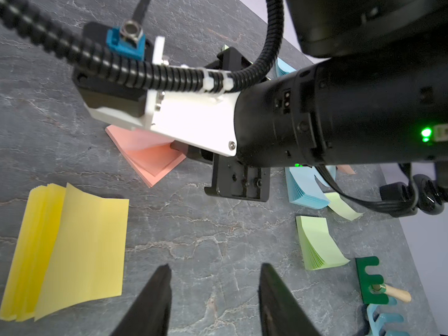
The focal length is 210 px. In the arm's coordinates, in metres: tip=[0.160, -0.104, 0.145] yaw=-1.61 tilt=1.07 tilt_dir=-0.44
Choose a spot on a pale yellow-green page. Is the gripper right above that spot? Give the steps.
Pale yellow-green page: at (84, 274)
Spot straight below the gripper: (125, 274)
Offset right in the image ≈ -0.036 m
Offset up in the image ≈ 0.000 m
Image right, in the arm's axes = (cos(yaw), sin(yaw)) = (cos(-1.61), sin(-1.61)) = (-0.039, -0.999)
Image up, in the arm's axes = (-sin(yaw), cos(yaw)) = (0.999, -0.039)
Move = offset right · image right + offset up · image up = -0.036 · (-0.039, -0.999) + 0.000 · (0.999, -0.039) = (0.001, 0.036) m
Target = tip + move = (0.160, -0.104) + (0.001, 0.036) = (0.161, -0.068) m
Distance to move = √(0.001² + 0.036²) = 0.036 m
Lined up (within 0.02 m)? 0.036 ≥ 0.02, so no
